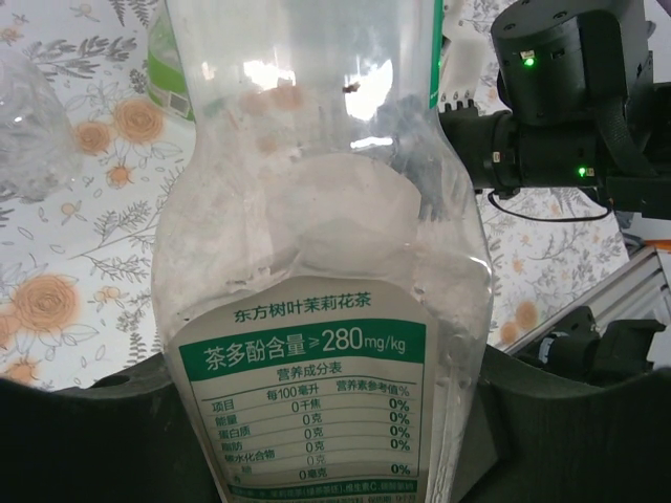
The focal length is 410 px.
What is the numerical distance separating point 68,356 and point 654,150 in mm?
432

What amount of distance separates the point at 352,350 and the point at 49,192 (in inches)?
13.82

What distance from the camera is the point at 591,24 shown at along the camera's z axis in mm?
208

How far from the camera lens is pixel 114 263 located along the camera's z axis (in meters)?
0.347

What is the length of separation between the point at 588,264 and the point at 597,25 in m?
0.491

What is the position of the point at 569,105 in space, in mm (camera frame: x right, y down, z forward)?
(139, -86, 237)

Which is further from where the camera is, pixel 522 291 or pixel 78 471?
pixel 522 291

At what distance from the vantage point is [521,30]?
22.4cm

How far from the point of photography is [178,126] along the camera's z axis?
380 millimetres

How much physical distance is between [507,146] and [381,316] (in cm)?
26.0

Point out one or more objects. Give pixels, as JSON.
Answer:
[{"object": "crinkly clear bottle", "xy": [21, 115]}, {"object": "tall bottle", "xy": [315, 262]}]

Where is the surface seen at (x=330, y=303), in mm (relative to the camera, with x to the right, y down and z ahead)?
(0, 8, 68)

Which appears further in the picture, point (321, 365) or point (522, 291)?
point (522, 291)

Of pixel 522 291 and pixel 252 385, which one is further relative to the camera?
pixel 522 291

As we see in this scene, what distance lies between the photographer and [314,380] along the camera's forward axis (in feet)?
0.230

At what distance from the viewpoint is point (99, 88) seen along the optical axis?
0.355 m

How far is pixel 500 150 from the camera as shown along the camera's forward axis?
0.289m

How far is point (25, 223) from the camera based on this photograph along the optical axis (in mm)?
323
